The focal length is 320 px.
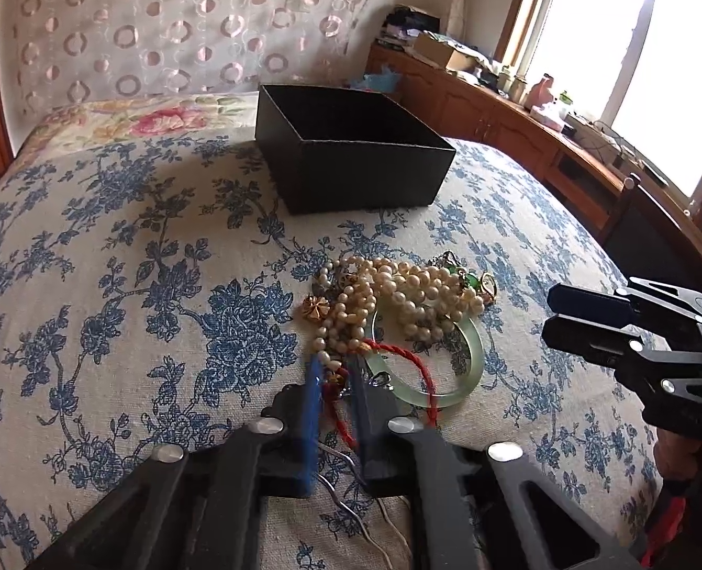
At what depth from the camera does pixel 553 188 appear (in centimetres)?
112.8

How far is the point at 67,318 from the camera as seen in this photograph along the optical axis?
0.12 metres

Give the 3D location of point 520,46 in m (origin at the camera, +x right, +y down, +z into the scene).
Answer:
(1.074, -1.458, 1.373)

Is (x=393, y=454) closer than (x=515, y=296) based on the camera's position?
Yes

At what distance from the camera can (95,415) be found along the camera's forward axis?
99mm

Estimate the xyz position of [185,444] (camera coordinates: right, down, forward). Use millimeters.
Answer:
(-67, 65, 107)

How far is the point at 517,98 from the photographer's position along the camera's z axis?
1.34 meters

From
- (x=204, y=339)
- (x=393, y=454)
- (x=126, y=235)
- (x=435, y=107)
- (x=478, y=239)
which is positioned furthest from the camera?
(x=435, y=107)

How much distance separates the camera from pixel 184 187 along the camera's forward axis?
0.21 metres

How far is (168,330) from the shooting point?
0.14m

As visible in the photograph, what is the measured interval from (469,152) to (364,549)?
443 mm

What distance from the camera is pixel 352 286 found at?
17.2 cm

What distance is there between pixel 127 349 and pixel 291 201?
0.14 m

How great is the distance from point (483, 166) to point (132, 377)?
421mm

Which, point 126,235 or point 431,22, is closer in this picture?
point 126,235

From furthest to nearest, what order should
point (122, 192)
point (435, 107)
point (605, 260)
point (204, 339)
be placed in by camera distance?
point (435, 107), point (605, 260), point (122, 192), point (204, 339)

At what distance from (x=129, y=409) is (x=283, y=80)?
2.16 metres

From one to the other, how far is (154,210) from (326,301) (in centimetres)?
13.6

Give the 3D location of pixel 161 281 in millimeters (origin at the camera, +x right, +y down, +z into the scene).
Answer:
(-103, -2, 154)

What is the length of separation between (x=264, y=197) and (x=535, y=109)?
1469 millimetres

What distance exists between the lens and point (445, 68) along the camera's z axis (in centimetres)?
140.2

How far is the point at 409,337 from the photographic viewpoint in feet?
0.56

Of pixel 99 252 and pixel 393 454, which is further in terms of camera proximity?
pixel 99 252
